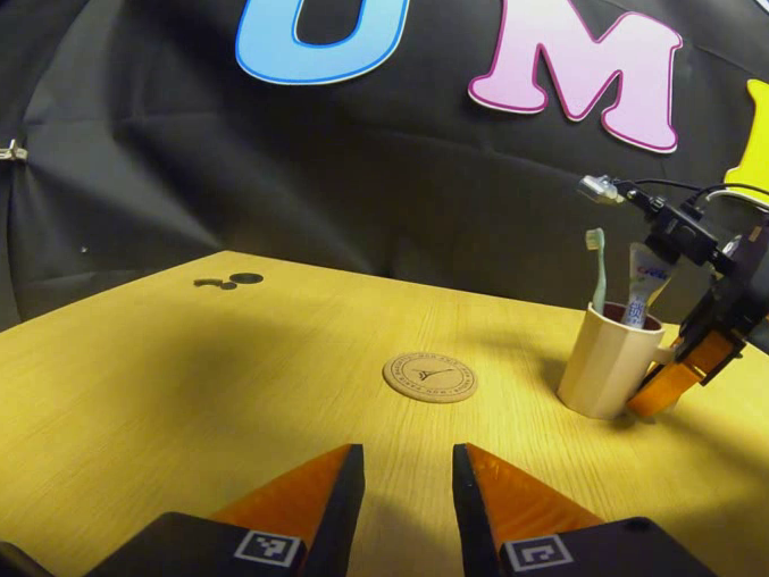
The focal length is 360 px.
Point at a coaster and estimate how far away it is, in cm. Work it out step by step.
Position in the image: (428, 378)
Edges: (381, 371), (477, 383)
Size in the image = sqrt((477 - 381)^2 + (383 - 371)^2) = 97 px
Actual size ≈ 9.2 cm
Distance from the camera = focal length * actual size / size in the image = 360 * 9.2 / 97 = 34.1 cm
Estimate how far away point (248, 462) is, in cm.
19.2
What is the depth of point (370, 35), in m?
0.42
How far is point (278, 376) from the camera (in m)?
0.30
